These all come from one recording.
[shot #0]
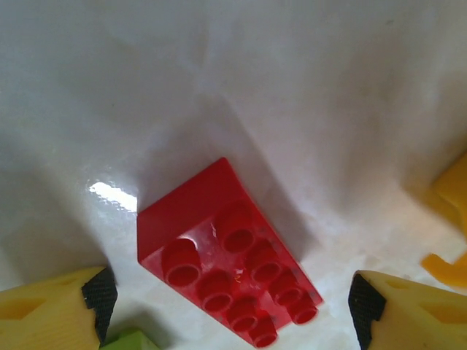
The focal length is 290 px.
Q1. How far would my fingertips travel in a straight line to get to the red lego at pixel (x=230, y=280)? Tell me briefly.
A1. It's 1.5 cm.

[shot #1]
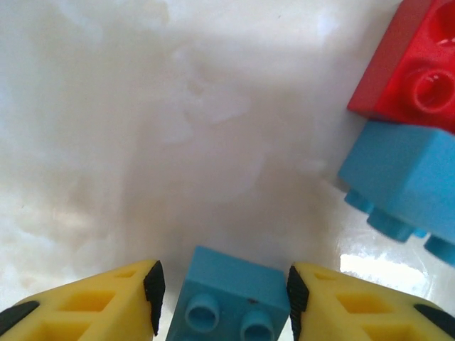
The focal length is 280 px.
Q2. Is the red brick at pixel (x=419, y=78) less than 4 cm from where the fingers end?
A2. Nope.

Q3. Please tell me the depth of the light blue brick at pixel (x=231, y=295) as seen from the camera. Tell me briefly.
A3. Looks like 7.9 cm.

